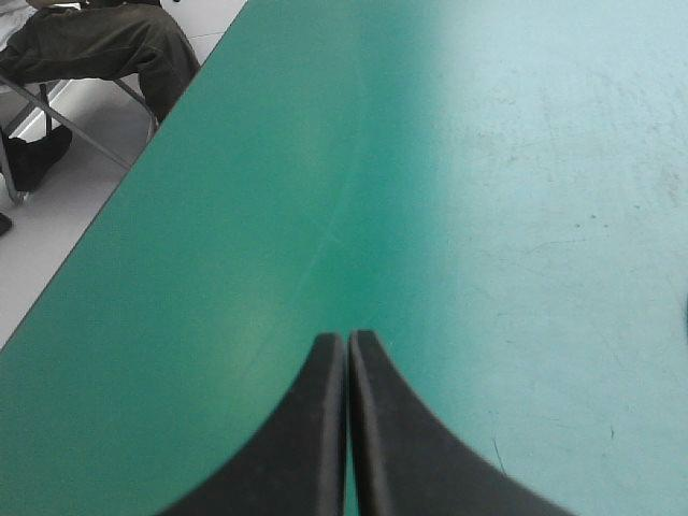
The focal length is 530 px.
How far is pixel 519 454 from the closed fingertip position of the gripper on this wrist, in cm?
15.6

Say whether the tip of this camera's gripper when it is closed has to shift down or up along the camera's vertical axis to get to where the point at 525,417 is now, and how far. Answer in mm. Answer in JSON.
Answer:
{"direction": "down", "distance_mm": 55}

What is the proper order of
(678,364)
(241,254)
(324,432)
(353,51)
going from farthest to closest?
1. (353,51)
2. (241,254)
3. (678,364)
4. (324,432)

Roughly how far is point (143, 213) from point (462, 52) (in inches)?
12.97

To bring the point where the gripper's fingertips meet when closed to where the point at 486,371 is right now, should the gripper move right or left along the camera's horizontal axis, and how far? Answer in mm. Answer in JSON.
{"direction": "right", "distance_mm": 72}

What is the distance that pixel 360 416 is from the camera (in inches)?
3.44

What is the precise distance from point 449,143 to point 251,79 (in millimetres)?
224

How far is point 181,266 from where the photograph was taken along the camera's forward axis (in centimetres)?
35.0

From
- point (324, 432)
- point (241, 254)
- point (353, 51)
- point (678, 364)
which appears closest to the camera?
point (324, 432)

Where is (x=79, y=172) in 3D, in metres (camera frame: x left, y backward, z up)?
(0.834, -1.716, 0.189)

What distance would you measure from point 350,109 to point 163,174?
16.7 cm

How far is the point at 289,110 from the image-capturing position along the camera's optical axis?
475 millimetres

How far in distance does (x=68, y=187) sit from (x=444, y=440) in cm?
181.4

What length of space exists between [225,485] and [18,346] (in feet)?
1.022

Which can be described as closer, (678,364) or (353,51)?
(678,364)

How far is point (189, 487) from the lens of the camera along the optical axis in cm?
24.6

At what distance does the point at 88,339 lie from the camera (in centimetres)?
31.6

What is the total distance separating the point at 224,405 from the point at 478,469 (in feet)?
0.744

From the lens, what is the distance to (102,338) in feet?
1.034

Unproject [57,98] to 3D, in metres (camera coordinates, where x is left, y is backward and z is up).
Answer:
(1.070, -2.037, 0.505)

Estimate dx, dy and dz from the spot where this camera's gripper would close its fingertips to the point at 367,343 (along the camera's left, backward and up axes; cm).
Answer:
(-0.4, 1.1, 0.8)

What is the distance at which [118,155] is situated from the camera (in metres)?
1.696

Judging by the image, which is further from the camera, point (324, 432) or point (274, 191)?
point (274, 191)

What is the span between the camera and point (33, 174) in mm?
1653

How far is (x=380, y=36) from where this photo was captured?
0.561 m

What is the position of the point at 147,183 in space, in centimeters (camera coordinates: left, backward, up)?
(15.2, -42.3, 3.8)

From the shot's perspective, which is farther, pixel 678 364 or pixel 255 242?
pixel 255 242
